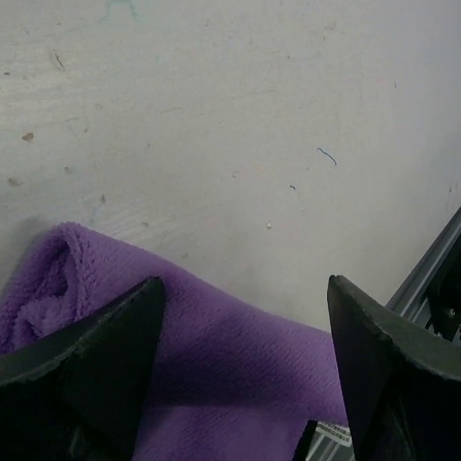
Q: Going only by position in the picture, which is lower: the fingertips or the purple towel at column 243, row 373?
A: the purple towel at column 243, row 373
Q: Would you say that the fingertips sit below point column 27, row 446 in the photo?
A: no
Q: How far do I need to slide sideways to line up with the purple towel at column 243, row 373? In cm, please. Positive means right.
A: -0.1
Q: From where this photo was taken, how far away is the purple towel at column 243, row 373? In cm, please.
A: 15.2
